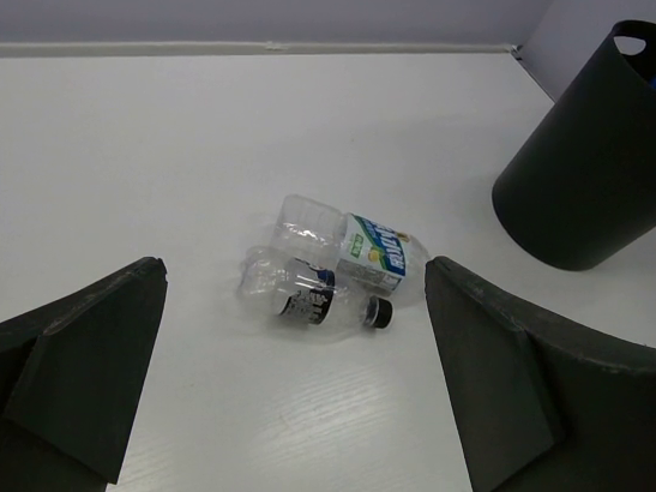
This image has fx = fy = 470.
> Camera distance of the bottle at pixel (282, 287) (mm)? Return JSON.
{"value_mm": 421}
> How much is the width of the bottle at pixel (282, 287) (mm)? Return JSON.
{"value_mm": 53}
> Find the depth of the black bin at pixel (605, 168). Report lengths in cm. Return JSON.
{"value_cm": 49.2}
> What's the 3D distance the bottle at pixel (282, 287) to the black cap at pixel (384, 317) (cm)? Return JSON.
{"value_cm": 11.4}
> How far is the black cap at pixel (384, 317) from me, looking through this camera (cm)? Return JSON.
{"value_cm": 46.5}
